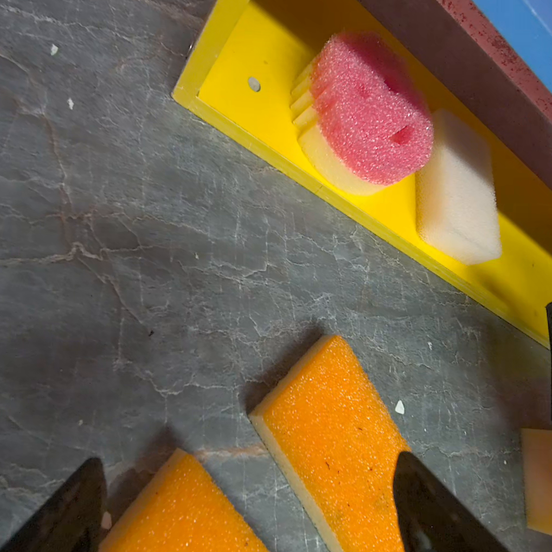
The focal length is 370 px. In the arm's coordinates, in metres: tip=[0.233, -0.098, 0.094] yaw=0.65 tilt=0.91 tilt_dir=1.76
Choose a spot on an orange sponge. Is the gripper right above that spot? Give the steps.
Orange sponge: pixel (184, 535)
Where the gripper would land: (148, 443)
Offset right in the picture ≈ 0.012 m
Offset up in the picture ≈ -0.030 m
Picture right, in the arm's axes = (cos(yaw), sin(yaw)) = (cos(0.65), sin(0.65)) = (0.796, 0.605)
Picture up, in the arm's axes = (-sin(yaw), cos(yaw)) = (-0.605, 0.796)
Move = offset right × picture right + offset up × picture up = 0.012 × (0.796, 0.605) + (-0.030) × (-0.605, 0.796) = (0.028, -0.017) m
Target = tip + move = (0.233, -0.098) + (0.028, -0.017) = (0.261, -0.115) m
Length of the move = √(0.028² + (-0.017)²) = 0.033 m
Lined up (within 0.02 m)? 0.033 ≥ 0.02, so no
